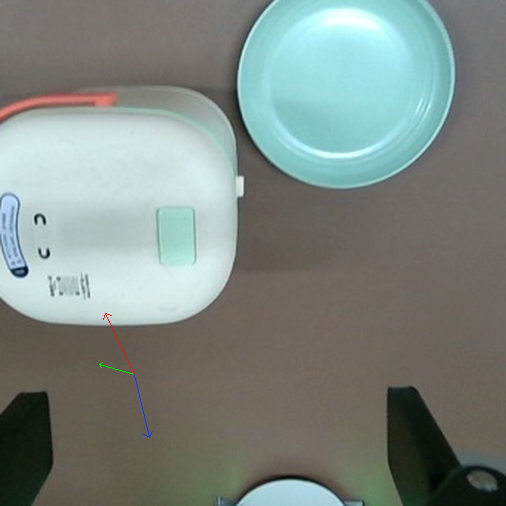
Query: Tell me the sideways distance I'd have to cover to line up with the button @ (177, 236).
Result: Roughly 4.9 cm to the left for the button @ (177, 236).
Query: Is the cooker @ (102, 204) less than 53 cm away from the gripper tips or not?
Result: Yes.
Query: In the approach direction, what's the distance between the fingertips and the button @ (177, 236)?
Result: The button @ (177, 236) is 24.4 cm ahead.
